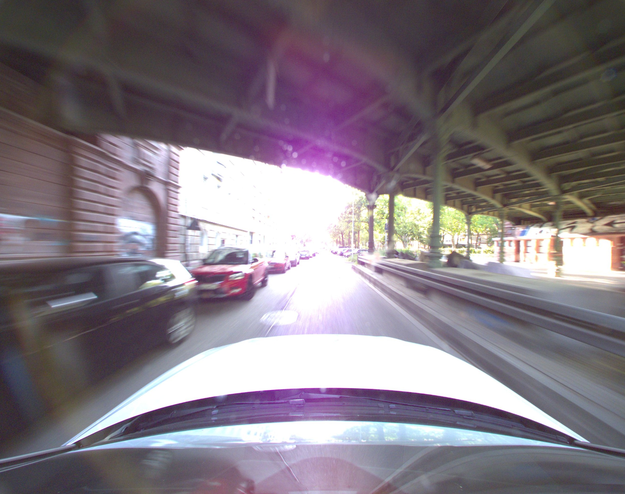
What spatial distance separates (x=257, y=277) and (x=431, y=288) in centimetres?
532

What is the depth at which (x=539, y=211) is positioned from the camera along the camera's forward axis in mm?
23647

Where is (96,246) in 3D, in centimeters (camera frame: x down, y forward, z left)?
(2, 742, 700)

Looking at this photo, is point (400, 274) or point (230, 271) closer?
point (230, 271)

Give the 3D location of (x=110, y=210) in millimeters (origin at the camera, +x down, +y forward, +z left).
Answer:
(-1192, 7963, 7043)

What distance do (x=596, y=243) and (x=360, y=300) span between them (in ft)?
77.0

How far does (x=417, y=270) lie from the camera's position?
21.4 ft

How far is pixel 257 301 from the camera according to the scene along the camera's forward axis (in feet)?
22.4

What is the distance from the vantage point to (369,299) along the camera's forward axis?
6.82 meters

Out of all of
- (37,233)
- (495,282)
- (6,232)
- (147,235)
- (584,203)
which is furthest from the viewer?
(584,203)

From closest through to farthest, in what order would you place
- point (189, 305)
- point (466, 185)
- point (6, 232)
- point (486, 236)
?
point (189, 305) → point (6, 232) → point (466, 185) → point (486, 236)

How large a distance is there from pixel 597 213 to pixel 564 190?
1544 cm

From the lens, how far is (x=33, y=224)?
593 centimetres

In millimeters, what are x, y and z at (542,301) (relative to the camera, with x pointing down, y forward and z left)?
(587, 2504, -2414)

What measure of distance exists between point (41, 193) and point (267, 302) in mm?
6517

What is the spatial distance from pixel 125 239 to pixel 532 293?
12.0m

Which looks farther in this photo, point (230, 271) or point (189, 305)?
point (230, 271)

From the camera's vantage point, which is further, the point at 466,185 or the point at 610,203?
the point at 610,203

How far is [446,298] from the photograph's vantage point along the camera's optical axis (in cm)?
457

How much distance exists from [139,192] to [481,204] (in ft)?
91.3

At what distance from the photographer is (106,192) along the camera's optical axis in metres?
7.73

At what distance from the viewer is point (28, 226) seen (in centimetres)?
581

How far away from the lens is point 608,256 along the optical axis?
1720 cm
